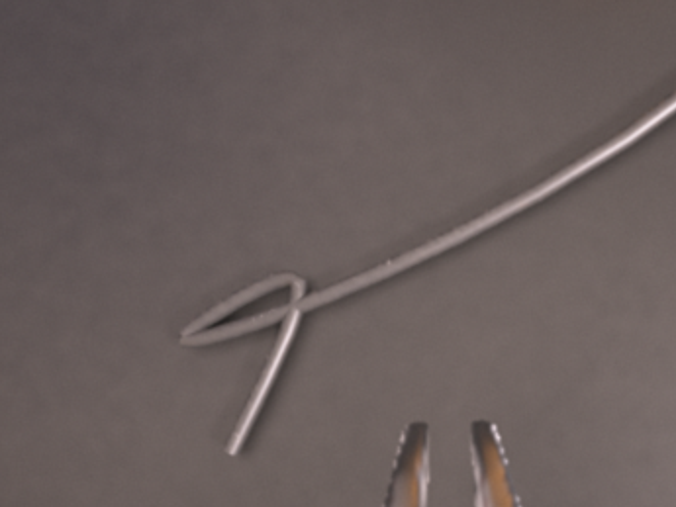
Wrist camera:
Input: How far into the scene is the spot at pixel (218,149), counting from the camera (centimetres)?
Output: Roughly 33cm
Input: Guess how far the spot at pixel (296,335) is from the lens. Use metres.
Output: Roughly 0.29m
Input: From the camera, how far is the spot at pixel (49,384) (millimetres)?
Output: Roughly 336mm
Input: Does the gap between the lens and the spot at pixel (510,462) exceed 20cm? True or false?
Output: True
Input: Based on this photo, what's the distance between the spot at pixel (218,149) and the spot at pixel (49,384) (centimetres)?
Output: Roughly 13cm
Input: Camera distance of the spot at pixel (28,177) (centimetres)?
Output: Roughly 38cm
